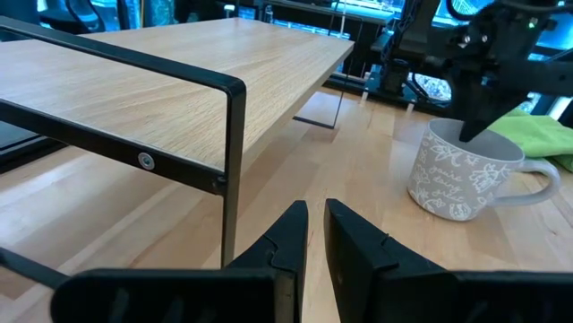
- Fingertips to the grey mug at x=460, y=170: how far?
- 277 millimeters
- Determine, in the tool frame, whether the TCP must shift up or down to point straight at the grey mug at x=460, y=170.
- down
